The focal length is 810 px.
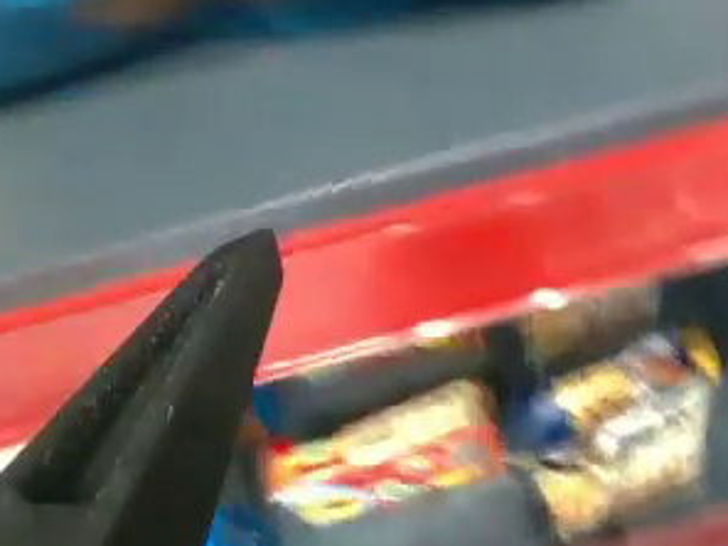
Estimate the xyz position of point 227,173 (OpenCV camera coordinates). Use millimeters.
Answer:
(-36, -27, 235)

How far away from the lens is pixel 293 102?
24.1cm

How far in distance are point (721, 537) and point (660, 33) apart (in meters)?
0.45

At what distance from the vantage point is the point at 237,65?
25.4 cm

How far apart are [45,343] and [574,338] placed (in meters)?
0.40

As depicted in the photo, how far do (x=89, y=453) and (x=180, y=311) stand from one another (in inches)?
0.90

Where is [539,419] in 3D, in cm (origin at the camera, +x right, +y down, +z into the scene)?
(10.3, 8.6, 45.9)

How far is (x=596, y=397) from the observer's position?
45.3cm

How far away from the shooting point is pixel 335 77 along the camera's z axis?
24.2 centimetres

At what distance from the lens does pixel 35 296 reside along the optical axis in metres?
0.24

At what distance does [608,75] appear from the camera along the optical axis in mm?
219

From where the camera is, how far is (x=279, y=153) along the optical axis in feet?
0.77

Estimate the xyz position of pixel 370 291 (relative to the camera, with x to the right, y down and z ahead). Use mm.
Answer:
(3, 5, 229)

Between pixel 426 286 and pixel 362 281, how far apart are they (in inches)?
0.70

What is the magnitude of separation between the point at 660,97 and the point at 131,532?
0.592 feet

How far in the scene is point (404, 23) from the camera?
9.69 inches

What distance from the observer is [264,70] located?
25.0 cm

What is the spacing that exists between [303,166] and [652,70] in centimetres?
10.0
